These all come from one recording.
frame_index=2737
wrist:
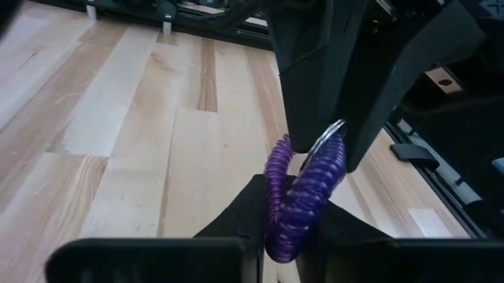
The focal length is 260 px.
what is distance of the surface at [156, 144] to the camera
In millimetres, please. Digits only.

221

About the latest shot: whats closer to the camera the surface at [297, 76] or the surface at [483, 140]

surface at [297, 76]

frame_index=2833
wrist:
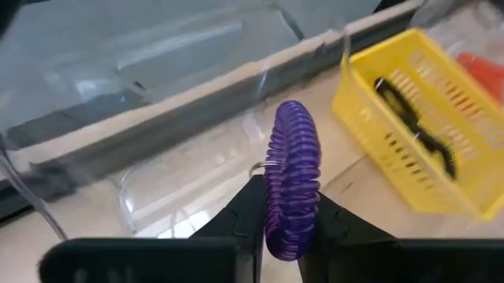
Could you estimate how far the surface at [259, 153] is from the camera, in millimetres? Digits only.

218

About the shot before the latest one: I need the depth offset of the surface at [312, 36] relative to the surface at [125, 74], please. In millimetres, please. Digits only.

-196

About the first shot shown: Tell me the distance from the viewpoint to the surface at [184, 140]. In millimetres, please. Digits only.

234

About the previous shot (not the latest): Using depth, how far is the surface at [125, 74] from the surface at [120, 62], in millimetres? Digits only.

28

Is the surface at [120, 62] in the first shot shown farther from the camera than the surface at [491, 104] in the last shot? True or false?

true

